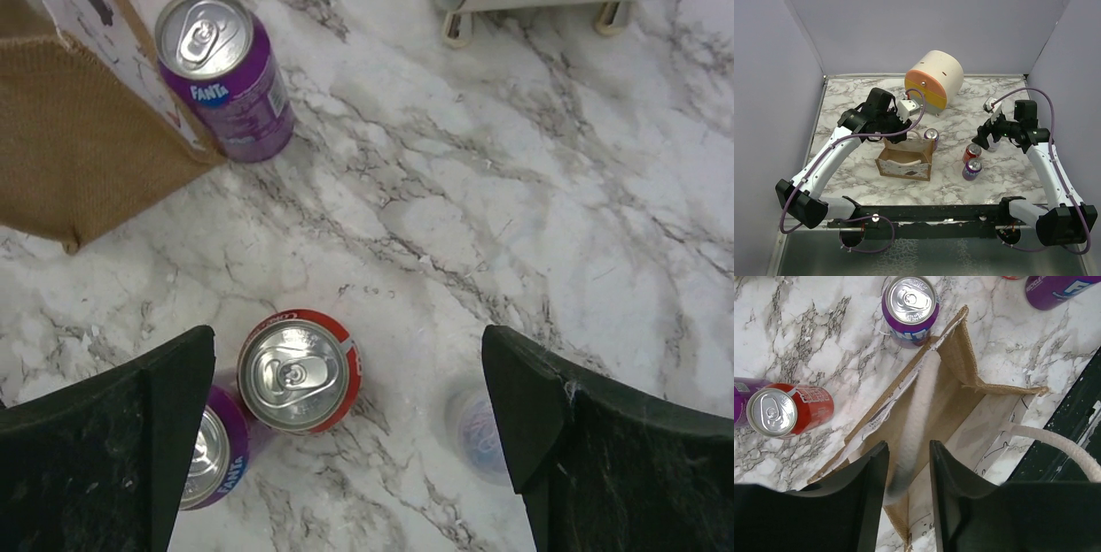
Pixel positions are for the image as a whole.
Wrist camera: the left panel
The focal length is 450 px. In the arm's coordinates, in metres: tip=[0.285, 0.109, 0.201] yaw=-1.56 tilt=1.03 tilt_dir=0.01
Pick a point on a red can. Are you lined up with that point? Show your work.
Red can: at (296, 371)
Where the gripper would land, going straight down: (353, 338)
Gap right in the picture ≈ -0.027 m
Gap up in the picture ≈ -0.016 m
Picture right, in the arm's axes = (cos(yaw), sin(yaw)) = (cos(-1.56), sin(-1.56)) = (0.011, -1.000)
Picture up, in the arm's axes = (-sin(yaw), cos(yaw)) = (1.000, 0.011)
Move = gap right * picture right + gap up * picture up = -0.027 * (0.011, -1.000) + (-0.016) * (1.000, 0.011) = (-0.016, 0.027) m
Target = tip + move = (0.285, 0.109) + (-0.016, 0.027) = (0.269, 0.136) m
Distance to move = sqrt((-0.016)^2 + 0.027^2) = 0.031 m
Lined up (within 0.02 m)? 0.031 >= 0.02, so no
